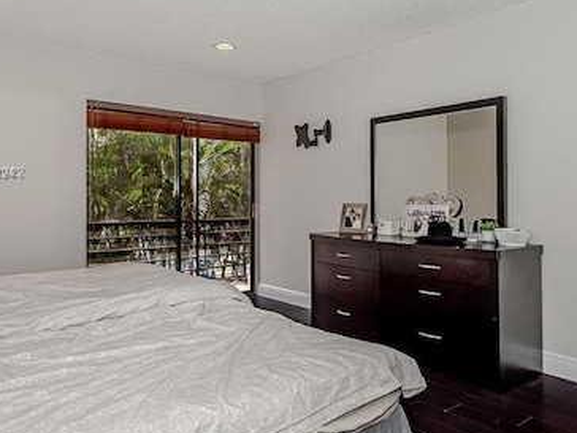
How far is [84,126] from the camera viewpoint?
4.46 m

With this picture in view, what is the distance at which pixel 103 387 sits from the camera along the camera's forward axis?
5.20 feet

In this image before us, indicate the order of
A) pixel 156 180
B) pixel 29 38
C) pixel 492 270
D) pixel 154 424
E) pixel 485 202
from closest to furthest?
1. pixel 154 424
2. pixel 492 270
3. pixel 485 202
4. pixel 29 38
5. pixel 156 180

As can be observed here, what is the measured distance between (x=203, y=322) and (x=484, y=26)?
2.73 meters

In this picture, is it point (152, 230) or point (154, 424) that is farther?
point (152, 230)

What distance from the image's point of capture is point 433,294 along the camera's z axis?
10.6 ft

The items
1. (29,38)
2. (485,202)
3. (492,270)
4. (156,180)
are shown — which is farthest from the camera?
(156,180)

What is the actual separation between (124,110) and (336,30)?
2.08m

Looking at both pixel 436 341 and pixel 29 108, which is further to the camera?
pixel 29 108

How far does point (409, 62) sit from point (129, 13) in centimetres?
212

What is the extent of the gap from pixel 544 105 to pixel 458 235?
3.44 feet

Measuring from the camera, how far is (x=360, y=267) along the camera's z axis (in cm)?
376

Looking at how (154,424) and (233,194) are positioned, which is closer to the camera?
(154,424)

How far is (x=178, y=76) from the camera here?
4965mm

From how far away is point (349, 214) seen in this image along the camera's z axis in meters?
4.48

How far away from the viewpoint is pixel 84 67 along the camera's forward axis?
4426 millimetres

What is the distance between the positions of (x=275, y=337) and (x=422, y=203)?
2165mm

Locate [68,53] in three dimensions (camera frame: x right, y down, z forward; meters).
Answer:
(-1.83, -1.38, 4.34)

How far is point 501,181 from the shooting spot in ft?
10.8

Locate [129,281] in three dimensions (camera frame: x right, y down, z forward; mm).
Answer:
(-874, 351, 2955)

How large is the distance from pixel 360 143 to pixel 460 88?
1.11 m

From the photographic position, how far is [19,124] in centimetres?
416

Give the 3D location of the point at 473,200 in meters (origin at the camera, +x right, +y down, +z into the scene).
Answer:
(1.31, -0.12, 3.51)
